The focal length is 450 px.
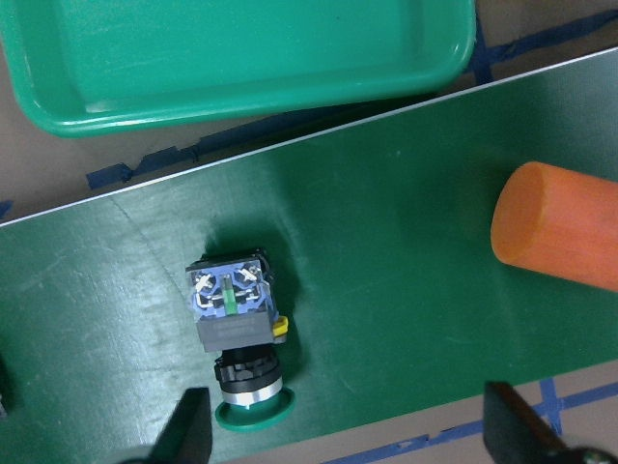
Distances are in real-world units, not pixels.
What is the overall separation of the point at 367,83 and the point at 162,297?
0.155 metres

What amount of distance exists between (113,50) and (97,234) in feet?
0.384

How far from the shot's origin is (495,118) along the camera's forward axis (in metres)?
0.206

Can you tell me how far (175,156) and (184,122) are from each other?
0.035 m

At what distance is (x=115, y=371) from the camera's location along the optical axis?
0.748 feet

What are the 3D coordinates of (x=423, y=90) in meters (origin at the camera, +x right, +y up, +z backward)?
(0.061, 0.077, -0.245)

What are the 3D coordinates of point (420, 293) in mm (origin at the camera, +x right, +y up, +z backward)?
(54, -30, -221)

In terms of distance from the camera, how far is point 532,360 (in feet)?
0.742

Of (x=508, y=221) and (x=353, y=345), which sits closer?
(x=508, y=221)

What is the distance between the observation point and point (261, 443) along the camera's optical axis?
0.234 metres

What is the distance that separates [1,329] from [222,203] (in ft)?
0.423

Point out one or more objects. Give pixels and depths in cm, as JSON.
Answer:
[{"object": "green button", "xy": [237, 333], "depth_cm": 20.1}]

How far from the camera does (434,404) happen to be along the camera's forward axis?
0.757 feet

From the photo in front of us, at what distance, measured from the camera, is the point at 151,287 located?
22.0 cm

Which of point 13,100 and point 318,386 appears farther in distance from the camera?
point 13,100

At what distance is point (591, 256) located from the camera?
174mm

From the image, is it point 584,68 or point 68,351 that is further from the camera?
point 68,351

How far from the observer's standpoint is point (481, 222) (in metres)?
0.215
